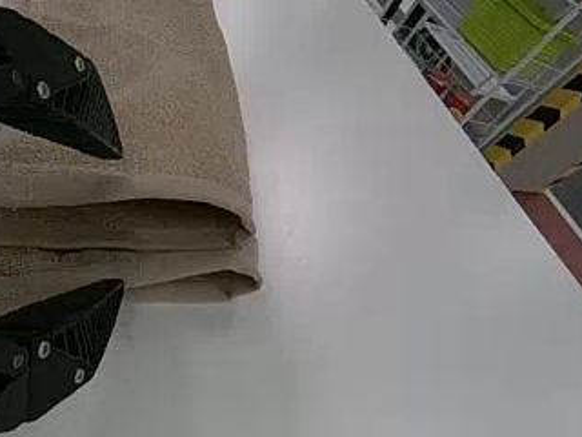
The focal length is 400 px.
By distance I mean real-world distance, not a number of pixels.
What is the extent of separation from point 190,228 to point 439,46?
7.557ft

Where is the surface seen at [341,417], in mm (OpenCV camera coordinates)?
(28, 113, 226)

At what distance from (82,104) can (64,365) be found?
0.10 metres

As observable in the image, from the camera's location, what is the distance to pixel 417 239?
1.188 feet

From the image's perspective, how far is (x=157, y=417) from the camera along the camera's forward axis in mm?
182

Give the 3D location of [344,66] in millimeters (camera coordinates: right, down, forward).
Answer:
(68, -196, 513)

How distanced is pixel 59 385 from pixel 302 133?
0.30 meters

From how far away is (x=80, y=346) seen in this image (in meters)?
0.14

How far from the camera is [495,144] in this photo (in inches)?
83.74

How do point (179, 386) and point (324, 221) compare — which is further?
point (324, 221)

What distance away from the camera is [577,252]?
8.353 ft

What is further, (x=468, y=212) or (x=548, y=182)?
(x=548, y=182)

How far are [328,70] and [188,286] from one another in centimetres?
35.4

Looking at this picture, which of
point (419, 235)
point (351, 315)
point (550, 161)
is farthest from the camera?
point (550, 161)

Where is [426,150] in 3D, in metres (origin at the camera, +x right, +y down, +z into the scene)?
(0.159, -0.080, 0.476)

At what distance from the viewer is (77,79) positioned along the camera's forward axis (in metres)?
0.14

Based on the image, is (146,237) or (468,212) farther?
(468,212)

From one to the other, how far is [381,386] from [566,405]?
0.18 meters

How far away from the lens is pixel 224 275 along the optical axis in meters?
0.24

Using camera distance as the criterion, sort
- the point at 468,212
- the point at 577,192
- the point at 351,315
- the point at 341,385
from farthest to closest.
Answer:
the point at 577,192 → the point at 468,212 → the point at 351,315 → the point at 341,385

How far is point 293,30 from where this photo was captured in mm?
510

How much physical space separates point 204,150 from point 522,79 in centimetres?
159.8

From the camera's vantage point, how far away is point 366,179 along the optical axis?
382mm
